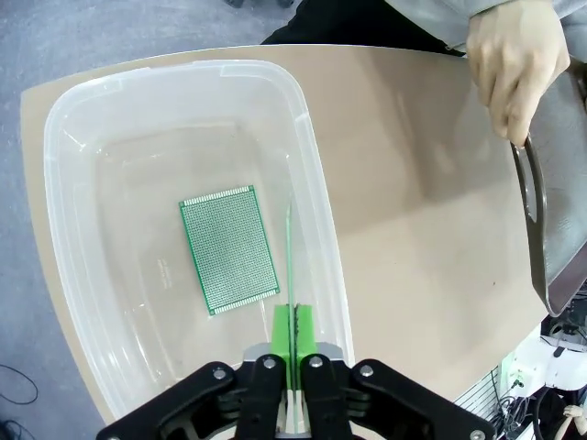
Which is closer: the spot at pixel 239,266, the spot at pixel 479,175?
spot at pixel 239,266
Can you measure the spot at pixel 111,163 to the spot at pixel 268,77 in inches? Number only.
6.8
Which is farther away in this picture, the spot at pixel 111,163 or the spot at pixel 194,16?
spot at pixel 194,16
checking depth order, the spot at pixel 115,40 or the spot at pixel 565,91 nearer the camera?
spot at pixel 565,91
How far into the scene is the spot at pixel 268,77, counting from the camera in inches? Number only.
9.7
If you measured straight from the spot at pixel 194,16 to the spot at pixel 479,175 with a ruler, what would you get in inches? Number only.
48.7
